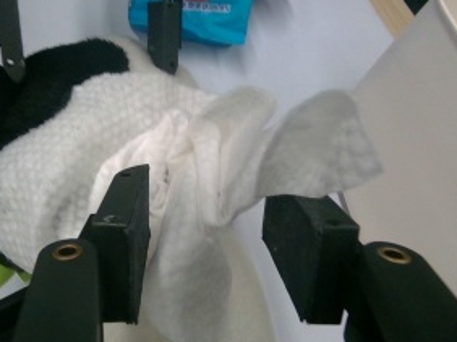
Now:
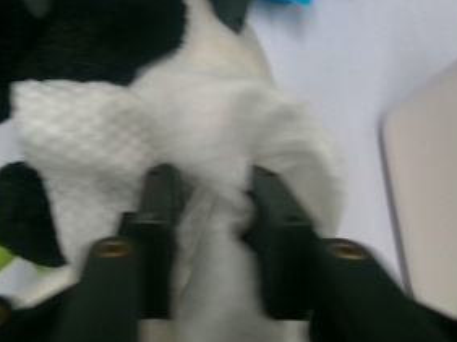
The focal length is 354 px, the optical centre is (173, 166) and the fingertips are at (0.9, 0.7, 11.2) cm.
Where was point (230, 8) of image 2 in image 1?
[163, 57]
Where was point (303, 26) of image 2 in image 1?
[245, 63]
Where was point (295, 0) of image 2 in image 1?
[233, 43]
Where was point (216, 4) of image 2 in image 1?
[152, 55]
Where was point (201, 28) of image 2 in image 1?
[141, 74]
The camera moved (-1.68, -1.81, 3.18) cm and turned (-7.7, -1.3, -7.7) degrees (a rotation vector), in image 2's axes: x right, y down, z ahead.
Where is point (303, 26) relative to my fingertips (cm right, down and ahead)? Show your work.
Match in image 1: (245, 63)
Lens distortion: small
Corrected for the turn = (245, 63) rotated by (7.7, 1.3, 7.7) degrees = (274, 20)
Disparity in x = 274 - 303 = -29 px
Pixels from centre = 274 - 173 = 101 px
Depth = (focal length · move right - pixels from centre · move ahead) / disparity = (354 · (-1.68) - 101 · 3.18) / (-29) = (-594.72 - 321.18) / (-29) = -915.9 / (-29) = 31.6 cm
Right of the camera ≈ 11.8 cm
Down from the camera ≈ -12.6 cm
Offset = (right, down, depth) - fingertips = (11.8, -12.6, 31.6) - (0.9, 0.7, 11.2) = (10.9, -13.3, 20.4) cm
Between the fingers? no
